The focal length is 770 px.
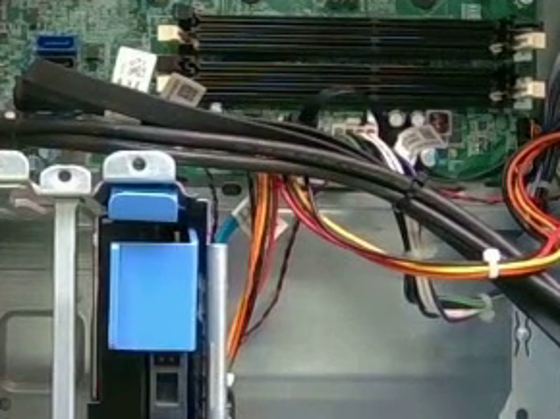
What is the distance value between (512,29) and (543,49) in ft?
0.106

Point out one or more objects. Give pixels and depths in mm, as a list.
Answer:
- disk (151, 292): 182 mm

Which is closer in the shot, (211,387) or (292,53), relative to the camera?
(211,387)

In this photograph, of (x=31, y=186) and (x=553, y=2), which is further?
(x=553, y=2)

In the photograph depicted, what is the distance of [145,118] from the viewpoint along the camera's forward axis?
257 mm

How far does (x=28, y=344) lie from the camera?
1.058 ft

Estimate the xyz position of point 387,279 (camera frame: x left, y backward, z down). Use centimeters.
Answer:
(-4.8, -35.6, 3.2)

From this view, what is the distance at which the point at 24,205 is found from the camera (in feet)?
0.738

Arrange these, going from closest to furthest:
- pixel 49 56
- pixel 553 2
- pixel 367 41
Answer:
1. pixel 49 56
2. pixel 367 41
3. pixel 553 2

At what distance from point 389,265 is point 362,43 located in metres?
0.117

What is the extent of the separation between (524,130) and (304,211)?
0.124 m

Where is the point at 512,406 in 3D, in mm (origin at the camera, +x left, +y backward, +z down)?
(-87, -297, 75)

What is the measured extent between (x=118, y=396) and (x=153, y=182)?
0.175ft

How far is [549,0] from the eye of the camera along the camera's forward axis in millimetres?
369

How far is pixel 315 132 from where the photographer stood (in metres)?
0.279

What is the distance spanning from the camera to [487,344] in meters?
0.360

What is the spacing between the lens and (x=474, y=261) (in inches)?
10.07

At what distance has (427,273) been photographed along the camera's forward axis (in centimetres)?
25.8
